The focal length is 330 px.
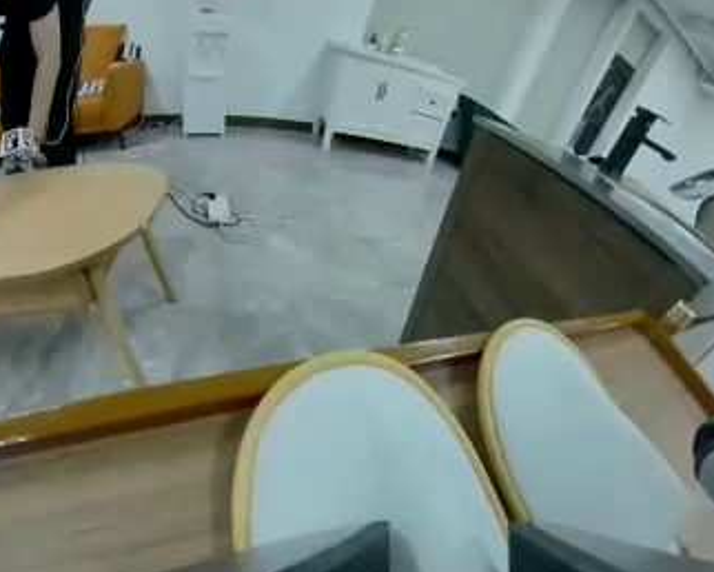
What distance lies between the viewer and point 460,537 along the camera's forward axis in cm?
8.9

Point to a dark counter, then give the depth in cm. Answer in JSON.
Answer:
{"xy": [548, 236], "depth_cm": 44.2}

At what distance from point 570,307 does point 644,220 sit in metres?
0.152

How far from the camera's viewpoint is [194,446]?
0.126 metres

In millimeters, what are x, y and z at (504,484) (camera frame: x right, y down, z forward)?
(57, 79, 109)

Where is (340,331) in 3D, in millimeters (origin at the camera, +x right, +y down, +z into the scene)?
(-58, 150, 1139)

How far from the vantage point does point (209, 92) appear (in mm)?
2319

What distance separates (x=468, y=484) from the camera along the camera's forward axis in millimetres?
102

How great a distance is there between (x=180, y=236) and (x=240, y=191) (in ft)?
1.655

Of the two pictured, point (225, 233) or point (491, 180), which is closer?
point (491, 180)

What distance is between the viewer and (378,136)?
2.681m

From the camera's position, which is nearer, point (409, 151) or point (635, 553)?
point (635, 553)

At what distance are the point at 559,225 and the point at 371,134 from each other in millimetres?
2496

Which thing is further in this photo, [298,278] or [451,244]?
[298,278]

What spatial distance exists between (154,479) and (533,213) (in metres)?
0.529

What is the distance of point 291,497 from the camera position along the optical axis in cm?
10.0

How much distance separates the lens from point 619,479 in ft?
0.328

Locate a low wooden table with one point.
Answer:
[14, 236]

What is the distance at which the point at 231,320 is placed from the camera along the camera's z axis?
1109 millimetres
